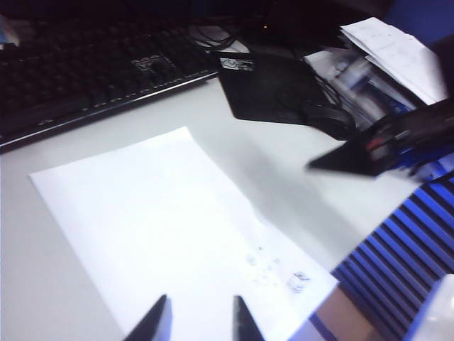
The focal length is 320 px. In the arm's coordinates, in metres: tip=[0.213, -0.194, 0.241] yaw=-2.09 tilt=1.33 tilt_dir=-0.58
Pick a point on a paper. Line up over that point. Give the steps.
Paper: pixel (164, 221)
Spot straight below the gripper: below the image
Gap right in the image ≈ -0.015 m
Gap up in the image ≈ 0.184 m
Image right, in the arm's axes = (cos(yaw), sin(yaw)) = (cos(-2.09), sin(-2.09)) = (-0.496, -0.868)
Image up, in the arm's axes = (-sin(yaw), cos(yaw)) = (0.868, -0.496)
Move = gap right × image right + gap up × image up = -0.015 × (-0.496, -0.868) + 0.184 × (0.868, -0.496) = (0.167, -0.078) m
New position = tip + move = (0.213, -0.194) + (0.167, -0.078) = (0.380, -0.272) m
Distance to move = √(0.167² + (-0.078)²) = 0.184 m
Lined up before moving (within 0.02 m)? 0.184 ≥ 0.02, so no
